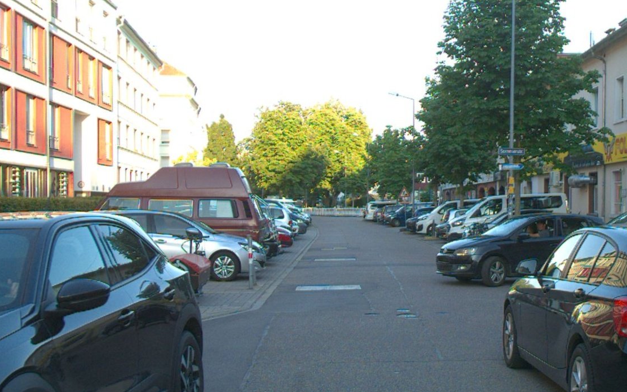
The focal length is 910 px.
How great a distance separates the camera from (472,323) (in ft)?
39.3

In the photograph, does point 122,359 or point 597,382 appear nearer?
point 122,359

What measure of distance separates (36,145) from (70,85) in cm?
693

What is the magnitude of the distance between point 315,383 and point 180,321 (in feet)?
7.48

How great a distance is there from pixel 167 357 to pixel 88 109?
2086 inches

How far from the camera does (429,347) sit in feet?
33.1

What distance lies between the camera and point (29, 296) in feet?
15.6

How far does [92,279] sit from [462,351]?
571cm

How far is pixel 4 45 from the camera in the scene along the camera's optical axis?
144 ft

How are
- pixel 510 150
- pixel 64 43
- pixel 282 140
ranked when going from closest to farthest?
pixel 510 150
pixel 64 43
pixel 282 140

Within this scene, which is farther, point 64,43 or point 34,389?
point 64,43

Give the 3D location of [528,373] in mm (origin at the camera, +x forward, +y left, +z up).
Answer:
(8496, -2035, -1610)

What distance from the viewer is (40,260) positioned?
5591 millimetres

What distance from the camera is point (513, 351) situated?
904 centimetres

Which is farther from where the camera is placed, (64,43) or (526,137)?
(64,43)

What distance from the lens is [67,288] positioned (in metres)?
4.81

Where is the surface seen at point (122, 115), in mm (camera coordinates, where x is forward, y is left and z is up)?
(66351, 13497, 5416)

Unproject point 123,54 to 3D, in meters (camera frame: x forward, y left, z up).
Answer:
(66.98, 13.54, 9.66)

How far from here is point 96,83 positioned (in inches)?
2314

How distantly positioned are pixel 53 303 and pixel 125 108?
210 feet

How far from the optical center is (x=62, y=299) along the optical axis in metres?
4.77

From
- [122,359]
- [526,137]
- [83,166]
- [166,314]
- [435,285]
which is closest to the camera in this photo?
[122,359]

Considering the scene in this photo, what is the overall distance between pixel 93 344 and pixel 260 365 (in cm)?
450
